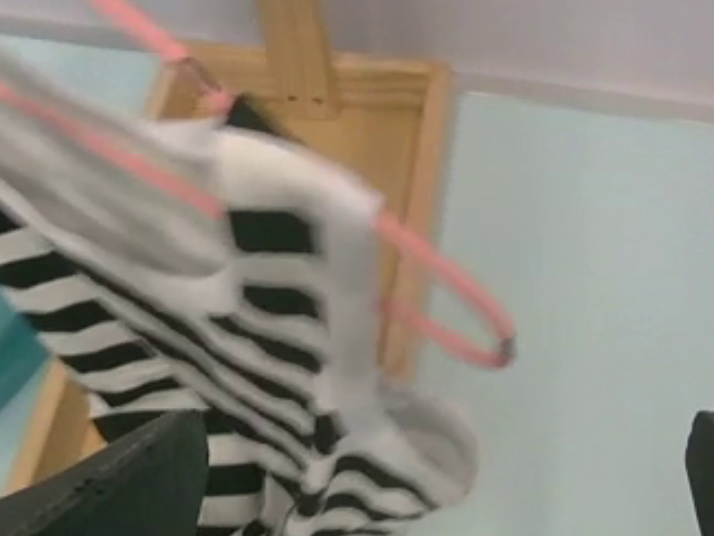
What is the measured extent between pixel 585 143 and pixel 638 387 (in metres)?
0.223

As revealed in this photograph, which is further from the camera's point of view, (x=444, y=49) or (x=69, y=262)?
(x=444, y=49)

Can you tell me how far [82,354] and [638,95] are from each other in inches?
19.99

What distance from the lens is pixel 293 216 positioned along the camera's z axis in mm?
190

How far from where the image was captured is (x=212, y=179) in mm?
204

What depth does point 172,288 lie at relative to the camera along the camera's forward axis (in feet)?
1.022

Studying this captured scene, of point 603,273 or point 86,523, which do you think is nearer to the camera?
point 86,523

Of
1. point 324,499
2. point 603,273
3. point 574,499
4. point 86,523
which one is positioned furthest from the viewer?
point 603,273

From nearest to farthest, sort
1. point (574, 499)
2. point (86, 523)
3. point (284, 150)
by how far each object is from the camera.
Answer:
point (86, 523)
point (284, 150)
point (574, 499)

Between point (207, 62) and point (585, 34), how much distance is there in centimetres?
31.3

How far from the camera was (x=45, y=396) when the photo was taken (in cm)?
57.6

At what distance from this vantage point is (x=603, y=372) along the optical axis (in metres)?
0.596

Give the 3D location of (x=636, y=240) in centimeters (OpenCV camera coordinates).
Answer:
(21.7, -2.1, 65.1)

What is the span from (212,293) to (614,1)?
0.516 meters

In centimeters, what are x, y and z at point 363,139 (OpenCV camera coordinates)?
(0.7, -10.6, 72.5)

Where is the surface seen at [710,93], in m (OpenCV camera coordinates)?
(0.304, -0.151, 0.719)

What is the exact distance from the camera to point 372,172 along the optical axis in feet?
2.319

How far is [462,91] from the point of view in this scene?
0.747 m

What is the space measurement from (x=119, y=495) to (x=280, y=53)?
0.606 meters

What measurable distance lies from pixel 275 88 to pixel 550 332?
0.312 metres

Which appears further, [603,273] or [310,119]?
[310,119]

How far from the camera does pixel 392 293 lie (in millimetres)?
600

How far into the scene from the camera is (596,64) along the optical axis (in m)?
0.727
